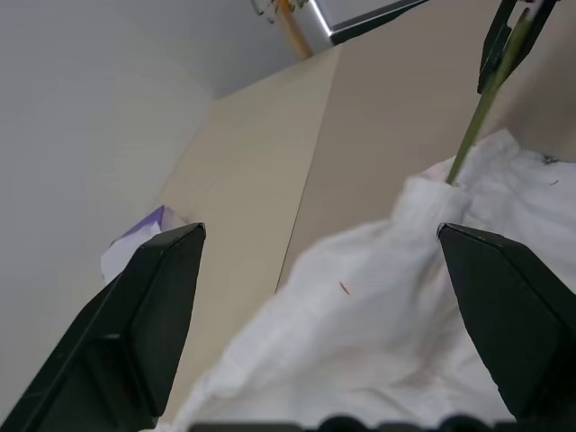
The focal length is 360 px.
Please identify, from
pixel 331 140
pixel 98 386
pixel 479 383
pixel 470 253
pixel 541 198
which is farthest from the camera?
pixel 331 140

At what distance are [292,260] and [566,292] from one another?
1.123 ft

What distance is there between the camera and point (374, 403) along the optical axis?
0.814ft

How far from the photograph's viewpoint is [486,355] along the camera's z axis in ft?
0.262

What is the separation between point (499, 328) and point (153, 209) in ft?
2.301

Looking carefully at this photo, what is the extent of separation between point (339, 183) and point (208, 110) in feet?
1.886

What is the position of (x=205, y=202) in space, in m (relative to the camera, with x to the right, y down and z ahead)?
(-0.135, -0.025, 0.606)

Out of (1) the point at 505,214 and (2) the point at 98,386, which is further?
(1) the point at 505,214

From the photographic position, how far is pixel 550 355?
0.201 ft

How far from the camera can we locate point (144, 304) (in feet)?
0.209

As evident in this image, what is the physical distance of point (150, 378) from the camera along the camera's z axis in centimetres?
6.7

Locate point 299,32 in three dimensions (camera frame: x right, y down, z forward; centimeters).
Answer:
(3.4, -41.4, 78.6)

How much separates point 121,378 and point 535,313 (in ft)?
0.252

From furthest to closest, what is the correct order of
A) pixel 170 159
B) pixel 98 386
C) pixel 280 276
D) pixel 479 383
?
pixel 170 159
pixel 280 276
pixel 479 383
pixel 98 386

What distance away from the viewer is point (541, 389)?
6.4 cm

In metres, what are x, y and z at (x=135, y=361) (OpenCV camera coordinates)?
(-0.026, 0.025, 0.062)

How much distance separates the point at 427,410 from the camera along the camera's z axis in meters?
0.230

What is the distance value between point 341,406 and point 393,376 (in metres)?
0.044

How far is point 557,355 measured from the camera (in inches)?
2.38

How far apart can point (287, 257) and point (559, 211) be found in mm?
259

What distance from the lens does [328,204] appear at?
43.5 cm

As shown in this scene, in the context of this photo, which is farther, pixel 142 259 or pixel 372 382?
pixel 372 382

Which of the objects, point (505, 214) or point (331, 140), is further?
point (331, 140)
